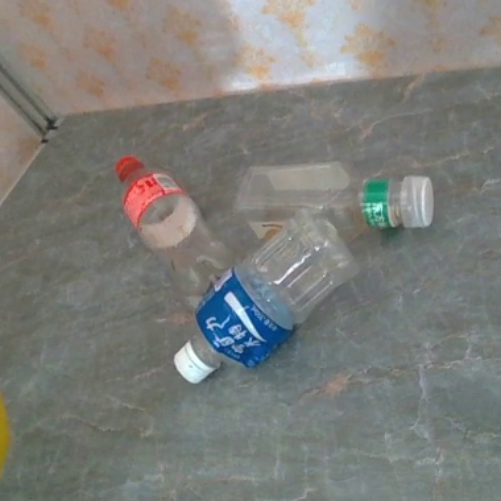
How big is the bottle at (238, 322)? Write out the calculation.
Actual size ≈ 16.4 cm
Edges: (182, 376), (335, 231)
Size in pixels = sqrt((335 - 182)^2 + (376 - 231)^2) = 211 px
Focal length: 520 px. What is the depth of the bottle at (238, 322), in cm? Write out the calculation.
Distance from the camera = focal length * actual size / size in pixels = 520 * 16.4 / 211 = 40.4 cm
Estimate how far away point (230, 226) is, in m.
0.518
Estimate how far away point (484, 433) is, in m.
0.317
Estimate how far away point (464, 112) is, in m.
0.486
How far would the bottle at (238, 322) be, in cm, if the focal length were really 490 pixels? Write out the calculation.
Distance from the camera = focal length * actual size / size in pixels = 490 * 16.4 / 211 = 38.1 cm
